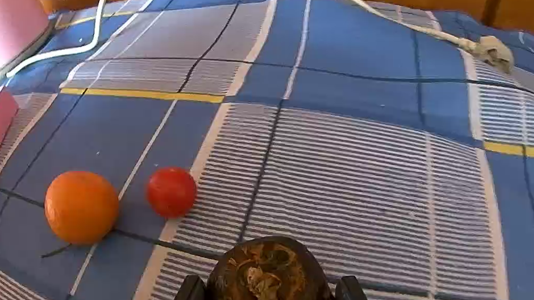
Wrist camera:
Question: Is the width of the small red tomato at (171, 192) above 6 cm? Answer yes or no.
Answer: No

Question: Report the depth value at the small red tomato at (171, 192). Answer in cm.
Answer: 14.5 cm

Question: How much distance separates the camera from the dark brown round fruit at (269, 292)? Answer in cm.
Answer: 10.3 cm

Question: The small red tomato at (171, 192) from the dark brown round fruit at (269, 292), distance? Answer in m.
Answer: 0.070 m

